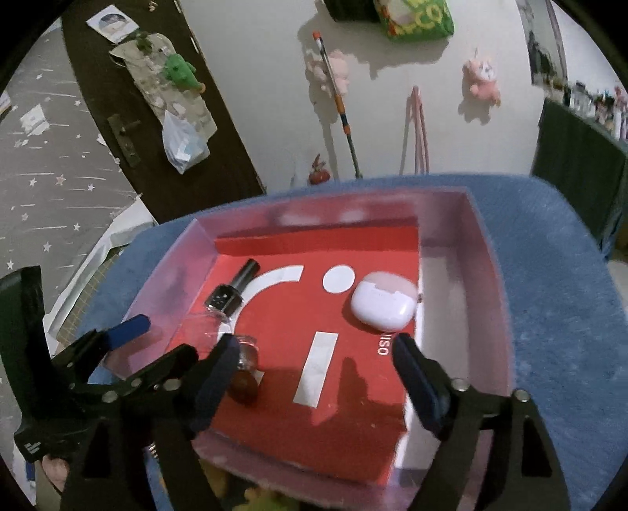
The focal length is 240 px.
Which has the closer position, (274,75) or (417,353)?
(417,353)

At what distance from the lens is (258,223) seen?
26.9cm

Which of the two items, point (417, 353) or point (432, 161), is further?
point (432, 161)

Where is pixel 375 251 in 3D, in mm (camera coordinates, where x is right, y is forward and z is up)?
(61, 237, 21)

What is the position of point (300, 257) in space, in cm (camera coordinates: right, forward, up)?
(-1.5, 26.9, 1.7)

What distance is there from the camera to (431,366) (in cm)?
7.8

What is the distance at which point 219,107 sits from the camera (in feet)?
3.571

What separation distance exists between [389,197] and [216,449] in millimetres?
252

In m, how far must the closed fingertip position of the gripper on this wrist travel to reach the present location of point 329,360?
0.066

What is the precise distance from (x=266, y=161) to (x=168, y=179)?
730mm

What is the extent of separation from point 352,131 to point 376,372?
130.9 centimetres

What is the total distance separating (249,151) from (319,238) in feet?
4.729

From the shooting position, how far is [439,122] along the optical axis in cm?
94.6

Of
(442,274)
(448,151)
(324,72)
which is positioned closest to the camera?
(442,274)

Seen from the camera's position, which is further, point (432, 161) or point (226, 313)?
point (432, 161)

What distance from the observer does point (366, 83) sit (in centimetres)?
90.8

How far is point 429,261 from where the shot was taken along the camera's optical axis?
0.715ft

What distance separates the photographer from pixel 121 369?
18.0 cm

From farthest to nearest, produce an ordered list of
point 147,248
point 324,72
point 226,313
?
point 324,72 > point 147,248 > point 226,313

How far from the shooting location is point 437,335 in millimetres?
170

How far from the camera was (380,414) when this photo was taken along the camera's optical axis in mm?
143

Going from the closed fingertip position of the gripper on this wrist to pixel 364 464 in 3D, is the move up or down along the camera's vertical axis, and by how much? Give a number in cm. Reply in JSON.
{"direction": "down", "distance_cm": 9.1}

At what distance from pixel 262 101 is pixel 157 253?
45.52 inches

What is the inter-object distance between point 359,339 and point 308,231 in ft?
0.406

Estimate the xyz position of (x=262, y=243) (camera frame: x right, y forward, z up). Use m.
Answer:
(-0.062, 0.281, 0.035)

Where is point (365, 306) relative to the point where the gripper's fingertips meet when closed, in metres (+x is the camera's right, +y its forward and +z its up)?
(0.038, 0.051, 0.011)

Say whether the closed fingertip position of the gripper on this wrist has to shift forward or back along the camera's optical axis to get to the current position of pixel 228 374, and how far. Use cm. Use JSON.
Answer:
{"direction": "back", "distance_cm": 3.8}
